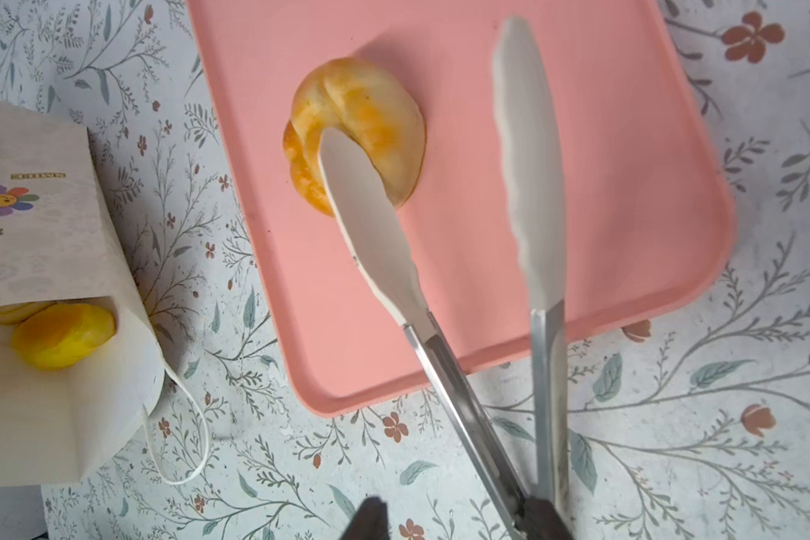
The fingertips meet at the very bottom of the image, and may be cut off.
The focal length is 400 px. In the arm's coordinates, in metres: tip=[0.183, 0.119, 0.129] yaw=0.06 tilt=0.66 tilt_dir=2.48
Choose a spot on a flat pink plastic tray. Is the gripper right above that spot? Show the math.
Flat pink plastic tray: pixel (633, 194)
Spot straight below the gripper: (576, 392)
Gap right in the picture ≈ 0.024 m
Gap up in the picture ≈ 0.088 m
Picture right, in the arm's axes = (cos(yaw), sin(yaw)) = (cos(0.06), sin(0.06)) = (0.998, 0.060)
Picture up, in the arm's axes = (-sin(yaw), cos(yaw)) = (-0.060, 0.998)
Move = gap right × picture right + gap up × picture up = 0.024 × (0.998, 0.060) + 0.088 × (-0.060, 0.998) = (0.019, 0.089) m
Goal = tip + move = (0.183, 0.119) + (0.019, 0.089) = (0.202, 0.208) m
Distance to move = √(0.019² + 0.089²) = 0.091 m
Lined up (within 0.02 m)? 0.091 ≥ 0.02, so no
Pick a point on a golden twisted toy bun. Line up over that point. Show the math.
Golden twisted toy bun: pixel (367, 113)
Spot straight below the gripper: (576, 392)
Gap right in the picture ≈ -0.090 m
Gap up in the picture ≈ 0.128 m
Picture right, in the arm's axes = (cos(yaw), sin(yaw)) = (cos(0.06), sin(0.06)) = (0.998, 0.060)
Picture up, in the arm's axes = (-sin(yaw), cos(yaw)) = (-0.060, 0.998)
Move = gap right × picture right + gap up × picture up = -0.090 × (0.998, 0.060) + 0.128 × (-0.060, 0.998) = (-0.098, 0.122) m
Goal = tip + move = (0.183, 0.119) + (-0.098, 0.122) = (0.085, 0.241) m
Distance to move = √((-0.098)² + 0.122²) = 0.156 m
Lined up before the move (within 0.02 m)? 0.156 ≥ 0.02, so no
